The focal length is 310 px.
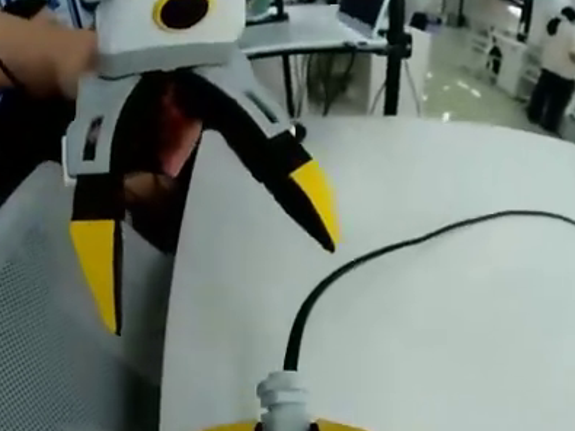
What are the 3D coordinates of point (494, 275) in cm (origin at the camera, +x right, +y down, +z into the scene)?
(23.2, 5.6, 28.4)

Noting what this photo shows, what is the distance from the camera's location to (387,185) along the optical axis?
0.398m

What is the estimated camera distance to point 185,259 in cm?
31.9

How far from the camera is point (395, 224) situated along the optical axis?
34.4 cm

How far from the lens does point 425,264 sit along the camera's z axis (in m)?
0.300

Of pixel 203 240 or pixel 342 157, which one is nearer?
pixel 203 240

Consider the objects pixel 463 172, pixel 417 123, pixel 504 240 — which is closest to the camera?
pixel 504 240

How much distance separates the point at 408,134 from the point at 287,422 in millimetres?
512

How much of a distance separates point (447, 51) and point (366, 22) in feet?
15.321

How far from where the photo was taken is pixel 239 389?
0.215m

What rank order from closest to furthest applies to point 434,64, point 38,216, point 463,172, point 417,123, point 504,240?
1. point 38,216
2. point 504,240
3. point 463,172
4. point 417,123
5. point 434,64

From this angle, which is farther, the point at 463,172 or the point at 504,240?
the point at 463,172

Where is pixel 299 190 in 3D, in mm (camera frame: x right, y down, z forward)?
(6, -13, 161)

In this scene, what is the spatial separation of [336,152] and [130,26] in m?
0.382

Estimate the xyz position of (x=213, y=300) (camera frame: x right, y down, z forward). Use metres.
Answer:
(-0.071, 0.080, 0.279)

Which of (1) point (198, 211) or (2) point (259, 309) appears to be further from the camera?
(1) point (198, 211)

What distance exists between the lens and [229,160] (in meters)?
0.458

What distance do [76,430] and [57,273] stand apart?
144mm

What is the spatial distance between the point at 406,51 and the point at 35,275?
0.732m

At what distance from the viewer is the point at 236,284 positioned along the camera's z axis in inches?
11.52

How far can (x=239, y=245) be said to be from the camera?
330 millimetres

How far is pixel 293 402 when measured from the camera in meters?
0.103

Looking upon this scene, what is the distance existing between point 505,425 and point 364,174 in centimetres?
34.7
